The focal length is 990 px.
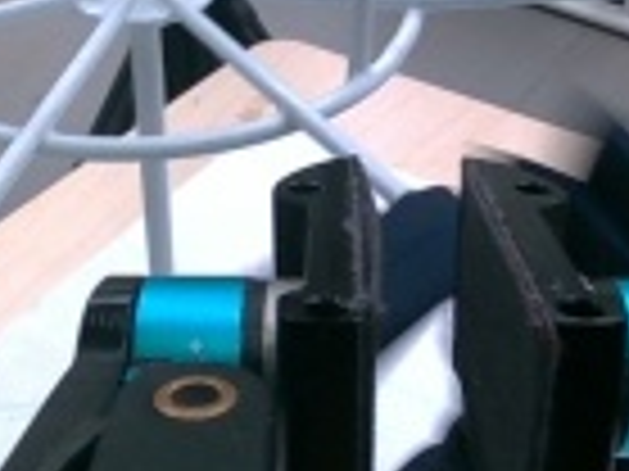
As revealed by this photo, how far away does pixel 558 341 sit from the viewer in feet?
0.254

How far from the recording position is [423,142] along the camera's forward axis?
531 millimetres

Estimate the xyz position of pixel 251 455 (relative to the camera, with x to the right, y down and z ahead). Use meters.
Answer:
(-0.004, 0.014, 0.063)

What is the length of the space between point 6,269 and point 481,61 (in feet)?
5.154

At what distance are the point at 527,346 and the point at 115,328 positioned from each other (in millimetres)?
34

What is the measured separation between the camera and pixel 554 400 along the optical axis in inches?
3.10

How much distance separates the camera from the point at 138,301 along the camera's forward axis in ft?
0.279

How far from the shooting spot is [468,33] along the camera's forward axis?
6.468ft

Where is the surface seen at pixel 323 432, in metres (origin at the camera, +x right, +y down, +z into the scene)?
(0.001, 0.016, 0.080)

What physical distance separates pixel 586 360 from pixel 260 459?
0.029 m

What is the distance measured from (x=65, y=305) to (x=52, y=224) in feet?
0.255

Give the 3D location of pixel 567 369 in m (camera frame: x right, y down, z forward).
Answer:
(0.020, 0.010, 0.078)

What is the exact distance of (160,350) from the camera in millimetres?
83

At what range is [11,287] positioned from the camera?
16.88 inches

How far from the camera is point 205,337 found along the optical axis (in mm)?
82

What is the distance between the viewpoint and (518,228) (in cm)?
9.2

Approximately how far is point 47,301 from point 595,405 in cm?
34.8
